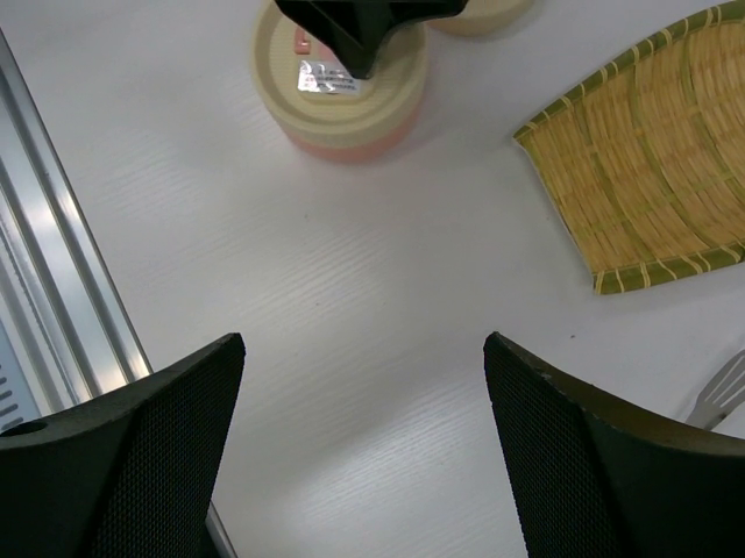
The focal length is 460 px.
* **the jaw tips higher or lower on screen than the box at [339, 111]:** lower
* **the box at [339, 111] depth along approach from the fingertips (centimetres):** 19
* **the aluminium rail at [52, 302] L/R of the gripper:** left
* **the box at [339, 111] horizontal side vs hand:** left
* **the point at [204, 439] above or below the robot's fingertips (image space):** below
